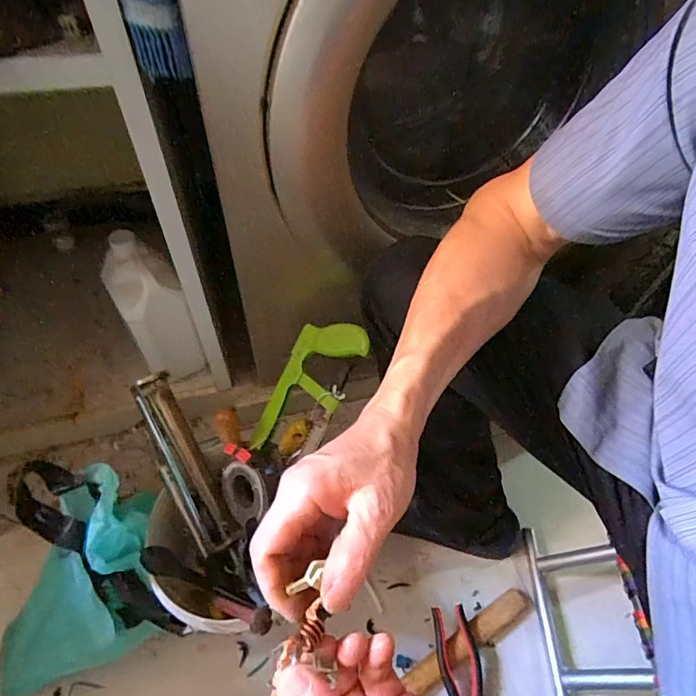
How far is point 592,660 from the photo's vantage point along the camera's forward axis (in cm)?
63.2

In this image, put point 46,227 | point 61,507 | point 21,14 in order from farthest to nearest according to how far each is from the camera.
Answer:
point 46,227
point 61,507
point 21,14

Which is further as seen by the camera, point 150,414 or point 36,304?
point 36,304

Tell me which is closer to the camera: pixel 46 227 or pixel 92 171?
pixel 92 171

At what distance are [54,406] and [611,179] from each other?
82.2 centimetres

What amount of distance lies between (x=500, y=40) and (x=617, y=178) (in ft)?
0.94

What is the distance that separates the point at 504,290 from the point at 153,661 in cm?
66.0

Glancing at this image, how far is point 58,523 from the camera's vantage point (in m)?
0.51

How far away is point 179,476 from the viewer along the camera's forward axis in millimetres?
586

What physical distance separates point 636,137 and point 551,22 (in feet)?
1.05

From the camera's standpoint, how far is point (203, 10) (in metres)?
0.36

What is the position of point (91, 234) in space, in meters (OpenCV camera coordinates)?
(-0.379, -0.168, 0.653)

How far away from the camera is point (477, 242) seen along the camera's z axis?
1.209 feet

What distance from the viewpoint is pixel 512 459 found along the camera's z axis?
81.0 cm

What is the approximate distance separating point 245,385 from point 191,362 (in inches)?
4.04

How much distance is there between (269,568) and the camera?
9.83 inches

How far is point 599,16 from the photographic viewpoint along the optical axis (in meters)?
0.49

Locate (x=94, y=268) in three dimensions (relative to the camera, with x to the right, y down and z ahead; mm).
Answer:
(-401, -126, 698)

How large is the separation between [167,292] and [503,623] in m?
0.68

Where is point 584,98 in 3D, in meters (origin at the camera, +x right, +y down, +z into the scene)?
(0.307, -0.325, 0.574)

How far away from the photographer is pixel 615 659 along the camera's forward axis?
24.82 inches

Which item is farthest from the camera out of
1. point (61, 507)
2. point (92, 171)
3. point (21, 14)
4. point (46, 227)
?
point (46, 227)

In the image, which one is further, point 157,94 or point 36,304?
point 36,304
